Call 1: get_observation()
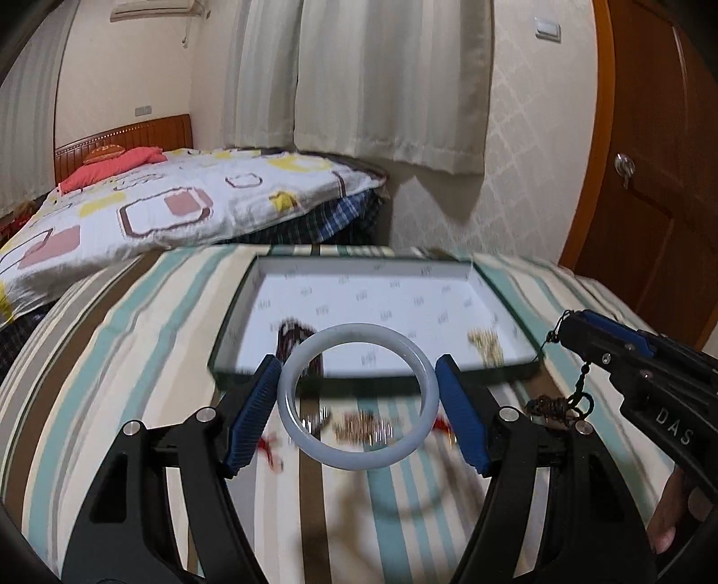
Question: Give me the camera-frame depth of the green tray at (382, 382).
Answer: 218 mm.

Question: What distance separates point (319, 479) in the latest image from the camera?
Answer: 163 mm.

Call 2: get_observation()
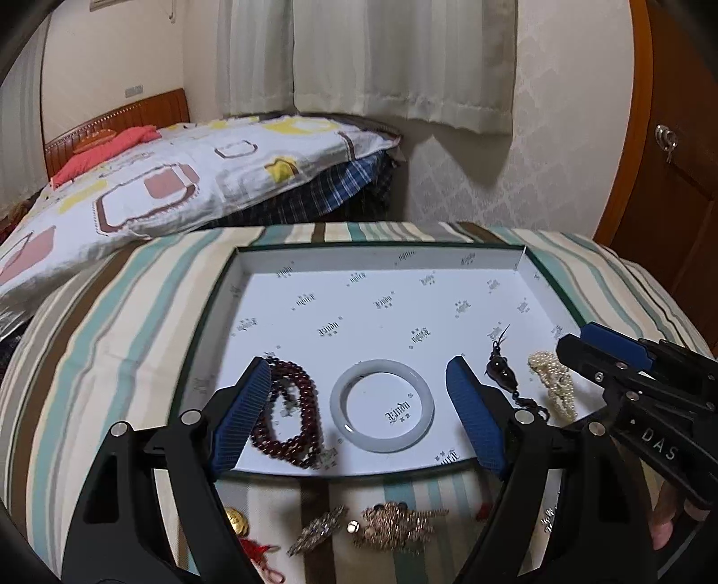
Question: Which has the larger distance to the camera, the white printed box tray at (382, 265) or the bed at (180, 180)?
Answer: The bed.

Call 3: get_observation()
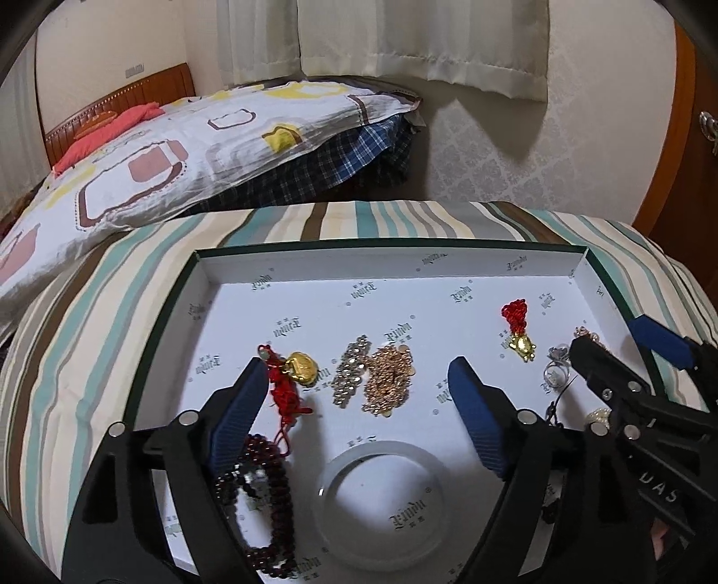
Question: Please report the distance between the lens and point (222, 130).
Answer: 478 mm.

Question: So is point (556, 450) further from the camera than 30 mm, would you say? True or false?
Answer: True.

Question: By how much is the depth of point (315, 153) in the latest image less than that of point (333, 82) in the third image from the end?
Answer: 265 mm.

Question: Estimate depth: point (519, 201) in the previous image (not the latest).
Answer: 709 mm.

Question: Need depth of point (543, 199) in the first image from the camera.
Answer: 704 mm.

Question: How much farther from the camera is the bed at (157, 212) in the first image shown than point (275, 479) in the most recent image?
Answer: 427 mm.

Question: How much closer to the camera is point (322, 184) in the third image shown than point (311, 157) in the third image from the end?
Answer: 428 mm.

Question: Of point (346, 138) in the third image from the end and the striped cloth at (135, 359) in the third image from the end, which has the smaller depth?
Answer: The striped cloth at (135, 359) in the third image from the end.

